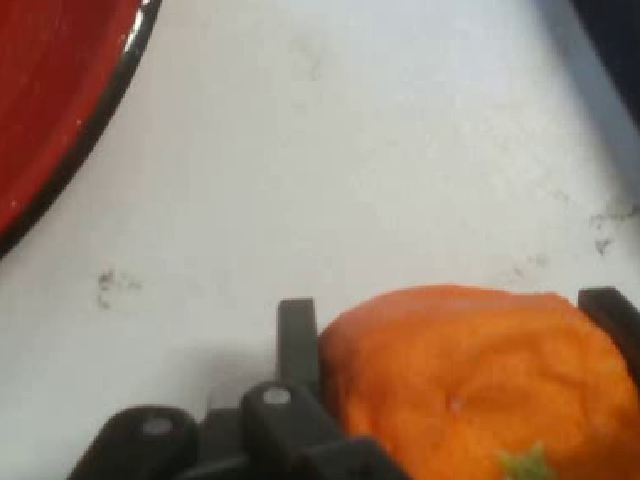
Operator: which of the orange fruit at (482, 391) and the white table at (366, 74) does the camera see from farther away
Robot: The white table is farther.
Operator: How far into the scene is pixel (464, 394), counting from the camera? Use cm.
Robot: Roughly 15.0 centimeters.
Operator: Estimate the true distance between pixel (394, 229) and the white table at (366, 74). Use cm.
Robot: Best guess: 3.8 centimeters.
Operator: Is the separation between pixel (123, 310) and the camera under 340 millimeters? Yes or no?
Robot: Yes.
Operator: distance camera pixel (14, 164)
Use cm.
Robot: Estimated at 21.4 centimeters.
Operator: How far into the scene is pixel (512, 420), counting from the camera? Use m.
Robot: Estimated at 0.148 meters.
